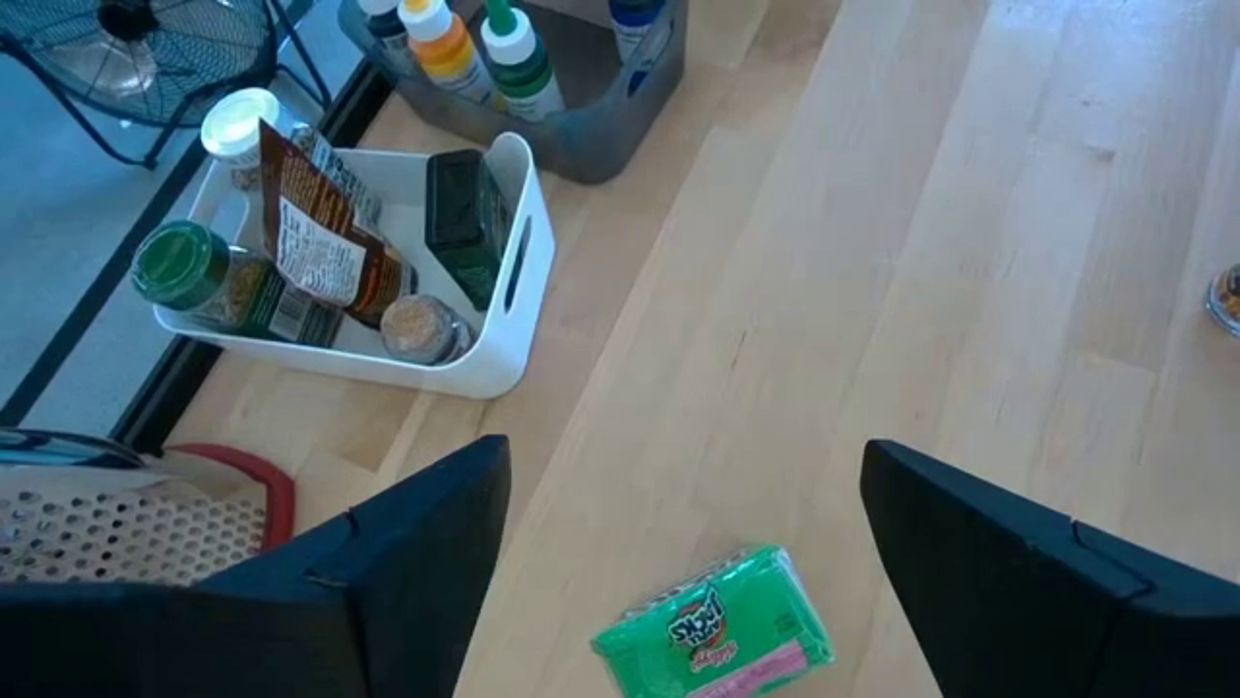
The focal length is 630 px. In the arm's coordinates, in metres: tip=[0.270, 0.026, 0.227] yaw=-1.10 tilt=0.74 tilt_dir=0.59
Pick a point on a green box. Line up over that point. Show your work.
Green box: pixel (721, 625)
Where the gripper would land: (697, 563)
Error right in the image ≈ 0.007 m
Error up in the image ≈ -0.027 m
Image right, in the arm's axes = (cos(yaw), sin(yaw)) = (cos(-1.10), sin(-1.10)) = (0.454, -0.891)
Image up, in the arm's axes = (-sin(yaw), cos(yaw)) = (0.891, 0.454)
Move = error right × image right + error up × image up = 0.007 × (0.454, -0.891) + (-0.027) × (0.891, 0.454) = (-0.021, -0.018) m
New position = tip + move = (0.270, 0.026) + (-0.021, -0.018) = (0.249, 0.008) m
Length of the move = √((-0.021)² + (-0.018)²) = 0.028 m
Lined up already (within 0.02 m)? 0.028 ≥ 0.02, so no
